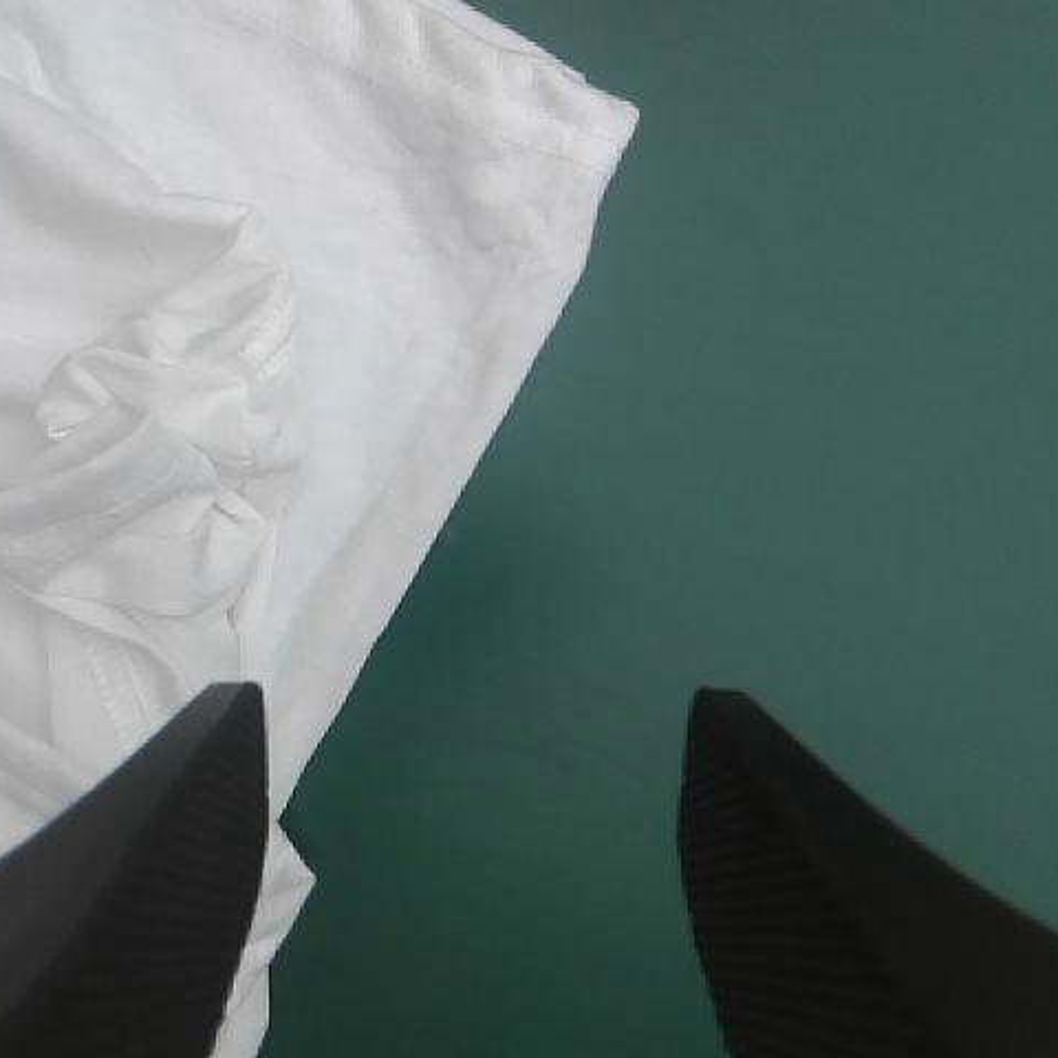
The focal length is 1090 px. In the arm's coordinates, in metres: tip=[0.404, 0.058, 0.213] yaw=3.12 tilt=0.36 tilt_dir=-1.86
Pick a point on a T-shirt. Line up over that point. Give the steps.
T-shirt: at (93, 329)
Going straight down, the gripper lands at: (413, 607)
Gap right in the picture ≈ -0.071 m
Gap up in the picture ≈ 0.061 m
Picture right, in the arm's axes = (cos(yaw), sin(yaw)) = (cos(3.12), sin(3.12)) = (-1.000, 0.022)
Picture up, in the arm's axes = (-sin(yaw), cos(yaw)) = (-0.022, -1.000)
Move = gap right · picture right + gap up · picture up = -0.071 · (-1.000, 0.022) + 0.061 · (-0.022, -1.000) = (0.070, -0.063) m
Goal = tip + move = (0.404, 0.058) + (0.070, -0.063) = (0.474, -0.005) m
Distance to move = √(0.070² + (-0.063)²) = 0.094 m
Lined up to begin with (within 0.02 m)? 0.094 ≥ 0.02, so no
